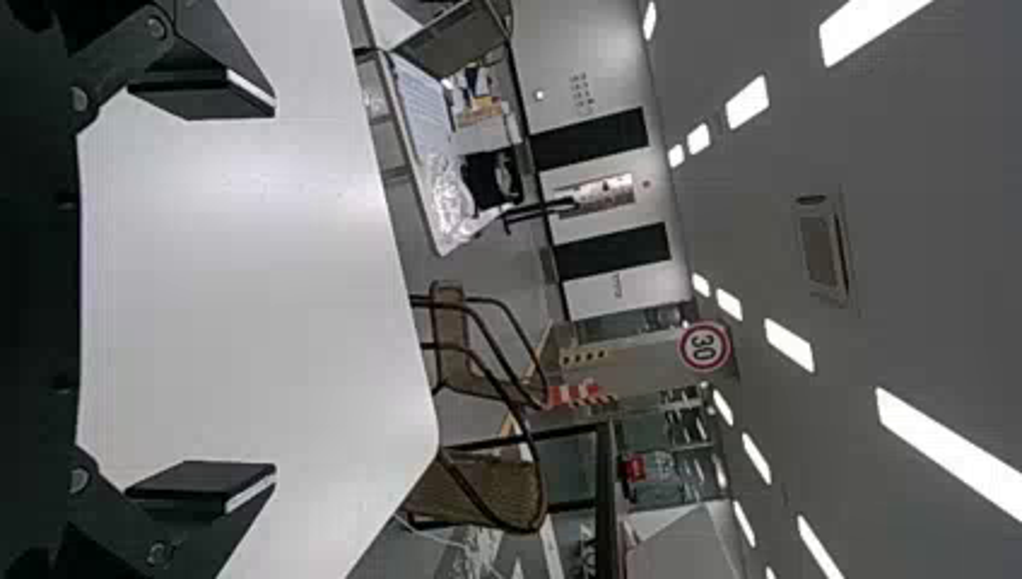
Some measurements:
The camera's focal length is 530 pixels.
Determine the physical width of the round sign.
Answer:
Roughly 0.45 m.
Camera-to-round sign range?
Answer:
Roughly 4.76 m.
